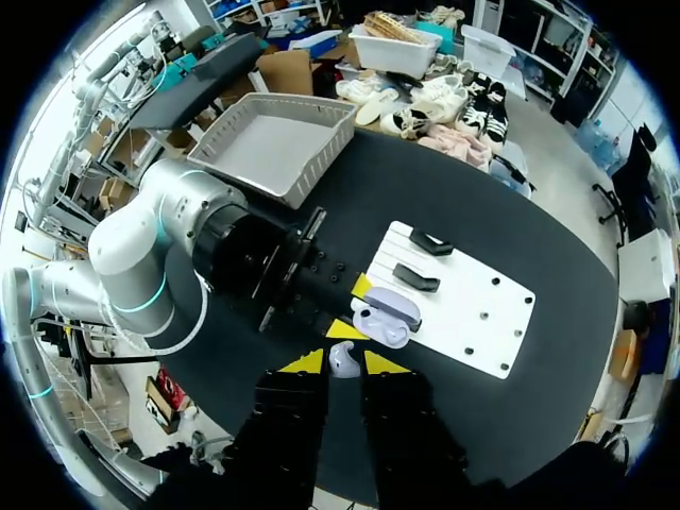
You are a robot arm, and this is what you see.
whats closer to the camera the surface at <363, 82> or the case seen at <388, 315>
the case seen at <388, 315>
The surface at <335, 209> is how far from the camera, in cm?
about 38.8 cm
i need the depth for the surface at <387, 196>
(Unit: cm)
about 38.0 cm
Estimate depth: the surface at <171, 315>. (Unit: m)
about 0.259 m
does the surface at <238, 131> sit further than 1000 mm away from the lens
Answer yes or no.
no
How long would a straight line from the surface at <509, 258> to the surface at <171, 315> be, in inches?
about 22.2 in
